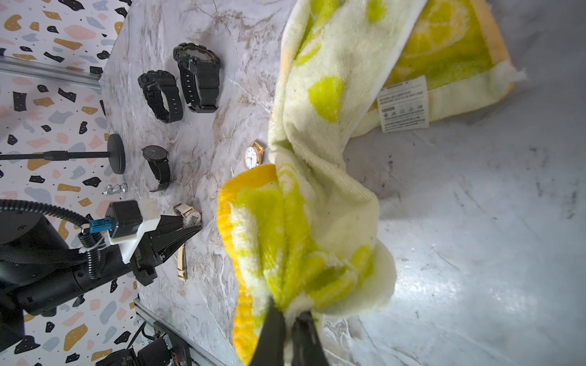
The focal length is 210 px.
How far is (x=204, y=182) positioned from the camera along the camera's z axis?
1.125 ft

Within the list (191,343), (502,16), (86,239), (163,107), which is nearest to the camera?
(502,16)

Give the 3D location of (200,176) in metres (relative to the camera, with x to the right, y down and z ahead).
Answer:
(-0.148, -0.009, 0.348)

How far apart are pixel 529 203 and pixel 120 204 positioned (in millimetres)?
350

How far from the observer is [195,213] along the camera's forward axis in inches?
13.88

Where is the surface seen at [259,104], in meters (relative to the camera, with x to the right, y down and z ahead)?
(-0.035, -0.086, 0.245)

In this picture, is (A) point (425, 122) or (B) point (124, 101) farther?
(B) point (124, 101)

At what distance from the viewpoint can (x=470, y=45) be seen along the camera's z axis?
0.123 metres

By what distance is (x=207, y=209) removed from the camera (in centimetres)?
34.6

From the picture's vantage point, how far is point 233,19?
257 mm

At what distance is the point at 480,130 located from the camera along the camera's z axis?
5.12 inches

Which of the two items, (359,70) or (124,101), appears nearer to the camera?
(359,70)

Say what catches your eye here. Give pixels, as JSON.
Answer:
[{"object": "bunched yellow-green towel", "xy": [316, 205]}]

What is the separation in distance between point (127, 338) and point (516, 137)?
41.03 inches

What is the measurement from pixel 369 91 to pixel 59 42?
848 millimetres

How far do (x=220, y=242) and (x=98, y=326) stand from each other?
0.684 metres

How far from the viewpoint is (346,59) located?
134 millimetres

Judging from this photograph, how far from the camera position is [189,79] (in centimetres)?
30.8
